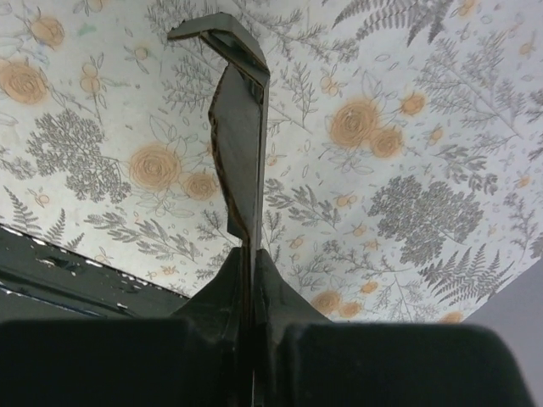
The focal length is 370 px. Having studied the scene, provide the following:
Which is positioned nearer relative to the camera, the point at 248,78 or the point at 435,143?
the point at 248,78

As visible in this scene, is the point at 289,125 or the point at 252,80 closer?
the point at 252,80

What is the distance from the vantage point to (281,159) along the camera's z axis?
0.320 meters

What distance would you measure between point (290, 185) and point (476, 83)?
18.6 cm

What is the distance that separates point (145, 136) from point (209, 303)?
223mm

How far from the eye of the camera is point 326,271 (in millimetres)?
411

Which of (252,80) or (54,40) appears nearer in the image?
(252,80)

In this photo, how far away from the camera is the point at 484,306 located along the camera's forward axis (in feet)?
1.782

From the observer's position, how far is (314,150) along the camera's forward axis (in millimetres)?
325

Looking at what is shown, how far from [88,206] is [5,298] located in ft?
0.411

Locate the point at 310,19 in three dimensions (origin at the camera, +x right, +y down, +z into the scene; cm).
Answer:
(2.8, -13.2, 26.6)

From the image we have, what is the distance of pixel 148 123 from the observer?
0.273 meters

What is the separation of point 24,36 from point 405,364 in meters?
0.282

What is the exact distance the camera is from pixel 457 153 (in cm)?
36.9

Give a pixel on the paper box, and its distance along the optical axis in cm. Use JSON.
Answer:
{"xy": [237, 128], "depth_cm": 11.3}

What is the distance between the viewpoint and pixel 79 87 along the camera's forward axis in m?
0.247

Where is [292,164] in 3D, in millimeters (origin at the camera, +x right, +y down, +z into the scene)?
(18, -34, 326)

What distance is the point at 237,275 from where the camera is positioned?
0.348 feet
